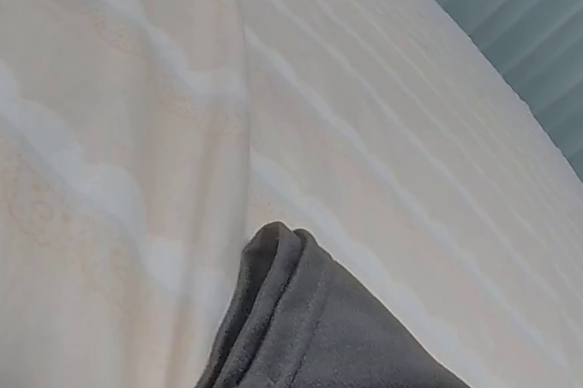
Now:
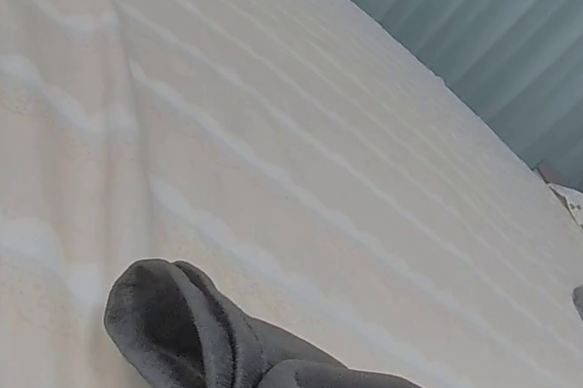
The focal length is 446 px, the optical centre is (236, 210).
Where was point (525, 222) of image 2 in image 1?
out of view
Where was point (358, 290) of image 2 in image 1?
[454, 312]
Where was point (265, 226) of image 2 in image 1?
[368, 223]
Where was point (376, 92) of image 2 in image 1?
[471, 106]
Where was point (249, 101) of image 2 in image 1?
[355, 87]
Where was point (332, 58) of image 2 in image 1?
[431, 62]
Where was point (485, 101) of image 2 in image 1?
[566, 136]
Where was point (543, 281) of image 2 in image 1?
out of view
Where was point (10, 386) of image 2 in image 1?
[65, 369]
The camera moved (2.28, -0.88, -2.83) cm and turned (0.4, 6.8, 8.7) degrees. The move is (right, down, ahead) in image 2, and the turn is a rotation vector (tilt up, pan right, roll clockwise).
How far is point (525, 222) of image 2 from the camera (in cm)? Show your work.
Same point in image 1: out of view, so can't triangulate
Depth: about 69.7 cm
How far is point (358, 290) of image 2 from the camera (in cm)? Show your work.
Same point in image 1: (454, 312)
Lens distortion: too large to triangulate
Depth: about 25.9 cm
